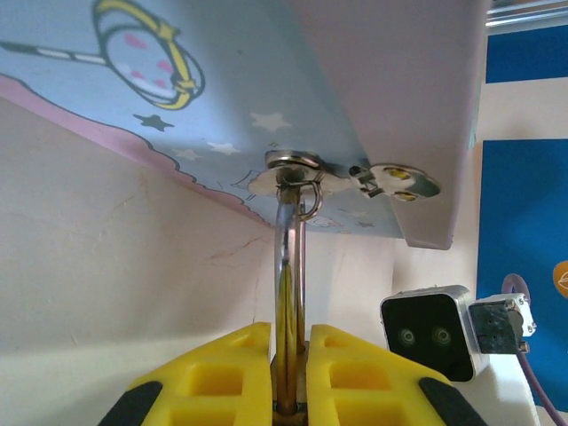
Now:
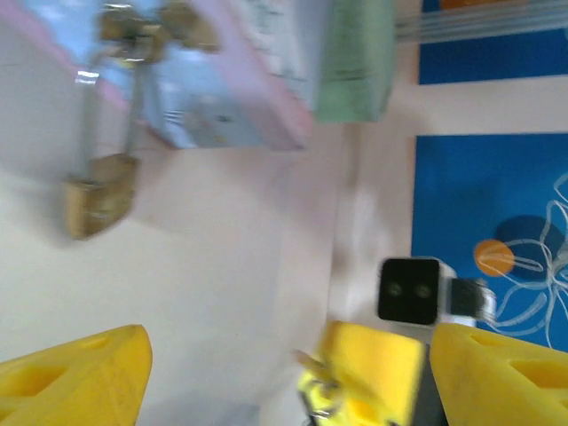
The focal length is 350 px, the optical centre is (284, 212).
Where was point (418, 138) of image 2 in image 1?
[485, 143]
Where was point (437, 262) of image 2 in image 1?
moved
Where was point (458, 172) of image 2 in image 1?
[533, 183]
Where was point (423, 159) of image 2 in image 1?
[491, 167]
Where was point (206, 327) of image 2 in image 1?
hidden
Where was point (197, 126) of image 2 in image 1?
[322, 226]
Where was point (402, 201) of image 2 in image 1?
[467, 213]
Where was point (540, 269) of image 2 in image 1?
out of view
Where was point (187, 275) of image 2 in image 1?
hidden
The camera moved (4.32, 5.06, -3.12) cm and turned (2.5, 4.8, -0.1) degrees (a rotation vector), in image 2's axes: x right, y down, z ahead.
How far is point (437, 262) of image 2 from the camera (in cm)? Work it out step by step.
In image 1: it moved, so can't triangulate
Estimated depth ≈ 21.4 cm
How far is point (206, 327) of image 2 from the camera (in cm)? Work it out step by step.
In image 1: hidden, so can't triangulate
Estimated depth ≈ 23.1 cm
